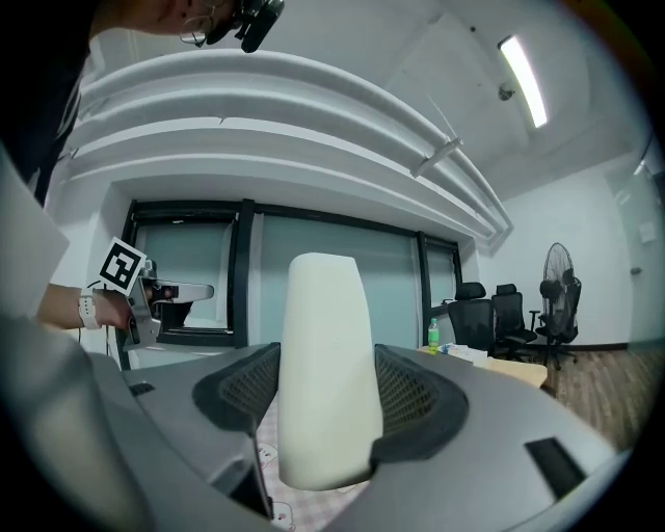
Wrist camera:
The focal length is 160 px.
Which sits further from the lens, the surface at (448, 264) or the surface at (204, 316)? That would be the surface at (448, 264).
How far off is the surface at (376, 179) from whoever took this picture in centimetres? 104.2 cm.
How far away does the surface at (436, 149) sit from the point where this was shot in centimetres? Estimated at 71.3 cm.
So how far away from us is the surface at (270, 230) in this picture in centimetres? The depth is 105.8 cm.
